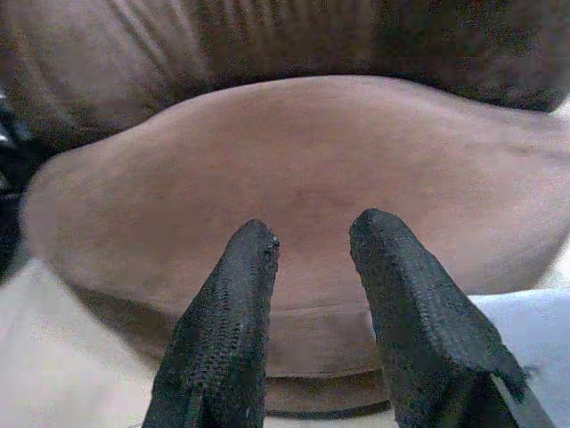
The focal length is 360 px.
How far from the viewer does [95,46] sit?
56.5 centimetres

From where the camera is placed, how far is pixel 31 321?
0.812 meters

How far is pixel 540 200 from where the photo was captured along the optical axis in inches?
15.20

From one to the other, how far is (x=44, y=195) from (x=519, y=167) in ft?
1.951

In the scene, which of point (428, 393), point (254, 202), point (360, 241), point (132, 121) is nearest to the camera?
point (428, 393)

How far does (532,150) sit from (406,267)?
463 millimetres

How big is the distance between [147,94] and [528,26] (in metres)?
0.586

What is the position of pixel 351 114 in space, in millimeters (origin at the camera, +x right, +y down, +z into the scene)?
(90, -136, 502)

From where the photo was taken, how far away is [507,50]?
1.602 ft

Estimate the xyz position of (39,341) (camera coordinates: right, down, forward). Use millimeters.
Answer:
(-524, 274, 769)

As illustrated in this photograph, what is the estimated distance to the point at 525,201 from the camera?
0.380 metres

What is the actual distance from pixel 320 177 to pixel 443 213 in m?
0.131

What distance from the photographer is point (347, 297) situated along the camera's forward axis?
13.12 inches

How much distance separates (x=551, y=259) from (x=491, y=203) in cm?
11.3

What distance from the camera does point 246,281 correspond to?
71mm

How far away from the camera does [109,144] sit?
1.792 ft

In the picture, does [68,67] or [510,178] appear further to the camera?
[68,67]

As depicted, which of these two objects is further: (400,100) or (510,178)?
(400,100)

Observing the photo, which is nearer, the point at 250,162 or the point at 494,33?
the point at 250,162

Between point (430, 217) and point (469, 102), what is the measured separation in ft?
0.939

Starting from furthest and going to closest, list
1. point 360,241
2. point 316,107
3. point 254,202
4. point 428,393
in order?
point 316,107, point 254,202, point 360,241, point 428,393

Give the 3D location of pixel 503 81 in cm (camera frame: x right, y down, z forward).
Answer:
(30.9, -18.7, 51.1)

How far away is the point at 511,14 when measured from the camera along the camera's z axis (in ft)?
1.534
